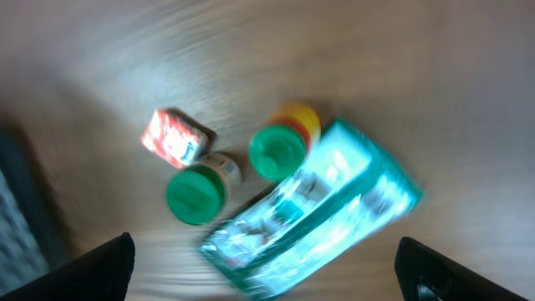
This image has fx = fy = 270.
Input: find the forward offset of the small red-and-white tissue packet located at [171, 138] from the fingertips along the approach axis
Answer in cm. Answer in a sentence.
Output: For the fingertips to be even with the small red-and-white tissue packet located at [171, 138], the arm must advance 25 centimeters.
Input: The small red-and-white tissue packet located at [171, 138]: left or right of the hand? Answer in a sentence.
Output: From the hand's current position, the small red-and-white tissue packet located at [171, 138] is to the left.
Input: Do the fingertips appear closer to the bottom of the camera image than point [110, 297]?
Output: No.
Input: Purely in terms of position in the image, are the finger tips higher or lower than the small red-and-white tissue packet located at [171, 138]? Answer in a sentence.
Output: In the image, the finger tips appear lower than the small red-and-white tissue packet located at [171, 138].
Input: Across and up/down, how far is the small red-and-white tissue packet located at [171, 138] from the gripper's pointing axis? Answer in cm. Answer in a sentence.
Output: Aligning the claw with the small red-and-white tissue packet located at [171, 138] in the gripper's frame takes 12 centimeters to the left and 6 centimeters down.
